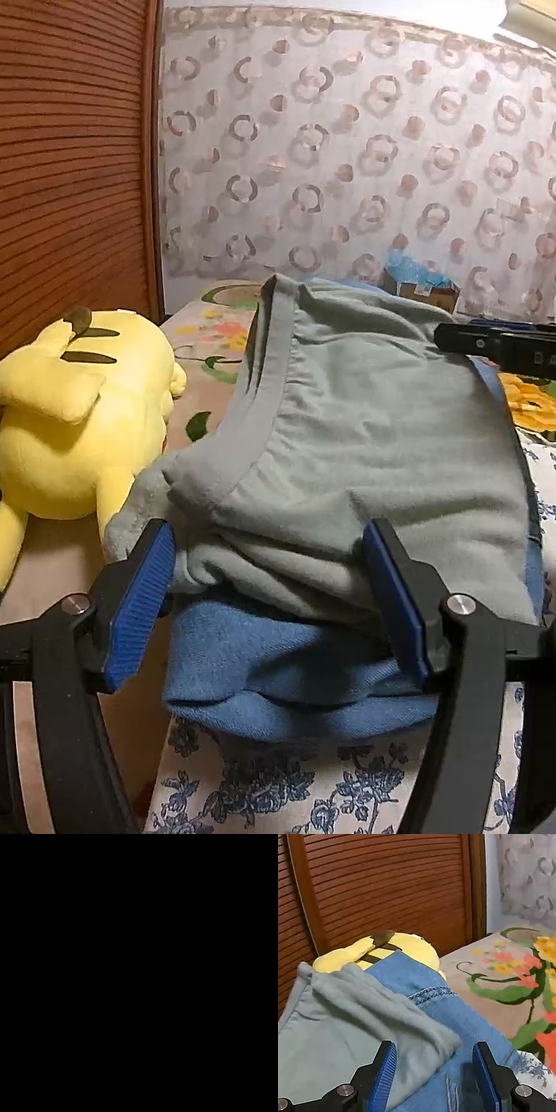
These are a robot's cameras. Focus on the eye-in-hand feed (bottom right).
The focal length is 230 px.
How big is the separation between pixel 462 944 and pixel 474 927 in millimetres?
124

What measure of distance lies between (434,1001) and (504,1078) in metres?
0.10

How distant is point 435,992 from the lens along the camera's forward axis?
7.13 inches

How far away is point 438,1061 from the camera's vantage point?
0.412 ft

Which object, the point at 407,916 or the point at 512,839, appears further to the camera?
the point at 512,839

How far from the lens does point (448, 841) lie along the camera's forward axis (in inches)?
33.87

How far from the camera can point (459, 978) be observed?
80.6 cm

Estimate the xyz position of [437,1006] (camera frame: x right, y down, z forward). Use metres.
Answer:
(0.015, 0.024, 0.168)

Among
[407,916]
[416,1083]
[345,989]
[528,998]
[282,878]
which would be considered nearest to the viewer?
[416,1083]

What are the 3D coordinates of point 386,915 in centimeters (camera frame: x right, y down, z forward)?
(-10.6, -19.9, 79.7)

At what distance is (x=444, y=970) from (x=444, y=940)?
0.765 feet

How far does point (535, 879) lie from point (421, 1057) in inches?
76.19

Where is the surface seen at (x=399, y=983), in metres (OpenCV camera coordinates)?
(-0.014, 0.009, 0.193)

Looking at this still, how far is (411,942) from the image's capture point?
69.6 cm

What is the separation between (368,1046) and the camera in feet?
0.48

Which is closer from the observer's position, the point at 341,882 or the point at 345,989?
the point at 345,989

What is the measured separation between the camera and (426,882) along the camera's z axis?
2.840 feet

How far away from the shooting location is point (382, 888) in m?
0.75

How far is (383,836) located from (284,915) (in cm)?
39.8

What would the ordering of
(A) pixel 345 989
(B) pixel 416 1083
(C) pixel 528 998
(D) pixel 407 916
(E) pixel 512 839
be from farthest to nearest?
(E) pixel 512 839, (D) pixel 407 916, (C) pixel 528 998, (A) pixel 345 989, (B) pixel 416 1083

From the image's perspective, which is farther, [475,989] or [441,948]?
[441,948]

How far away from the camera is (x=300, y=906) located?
0.60 m

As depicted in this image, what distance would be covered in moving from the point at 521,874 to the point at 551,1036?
1.60 metres
